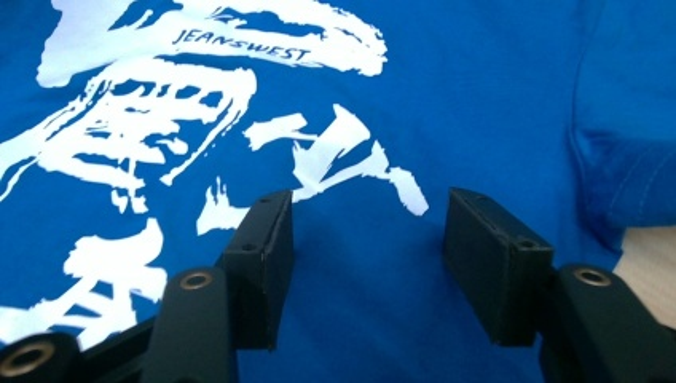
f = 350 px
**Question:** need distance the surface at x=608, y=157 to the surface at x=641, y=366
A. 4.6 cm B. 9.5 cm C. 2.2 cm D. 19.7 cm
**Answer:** B. 9.5 cm

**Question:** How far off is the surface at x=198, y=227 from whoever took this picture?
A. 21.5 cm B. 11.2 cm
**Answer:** B. 11.2 cm

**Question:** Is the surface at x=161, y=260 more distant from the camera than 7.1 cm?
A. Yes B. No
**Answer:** A. Yes

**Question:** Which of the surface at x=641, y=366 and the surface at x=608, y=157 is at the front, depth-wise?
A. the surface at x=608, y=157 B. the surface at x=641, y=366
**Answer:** B. the surface at x=641, y=366

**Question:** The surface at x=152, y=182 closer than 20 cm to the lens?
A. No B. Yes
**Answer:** B. Yes

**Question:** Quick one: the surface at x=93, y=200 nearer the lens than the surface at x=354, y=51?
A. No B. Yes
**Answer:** B. Yes

